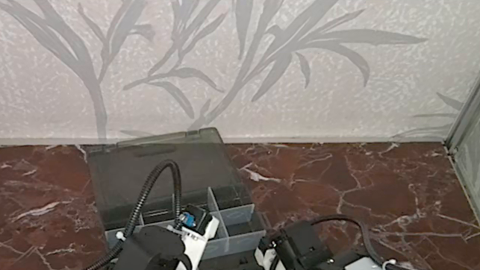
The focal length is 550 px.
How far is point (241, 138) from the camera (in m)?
1.275
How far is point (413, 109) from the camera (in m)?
1.229
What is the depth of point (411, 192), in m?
1.160
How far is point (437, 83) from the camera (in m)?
1.171
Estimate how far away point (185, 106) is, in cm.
121.3
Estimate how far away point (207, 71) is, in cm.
114.7
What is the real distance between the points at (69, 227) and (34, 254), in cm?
8.8
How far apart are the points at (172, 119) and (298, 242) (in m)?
0.548
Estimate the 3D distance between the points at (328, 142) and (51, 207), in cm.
63.9
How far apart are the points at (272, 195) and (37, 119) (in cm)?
54.7
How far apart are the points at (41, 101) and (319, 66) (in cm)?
59.7
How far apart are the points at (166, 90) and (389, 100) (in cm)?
49.1
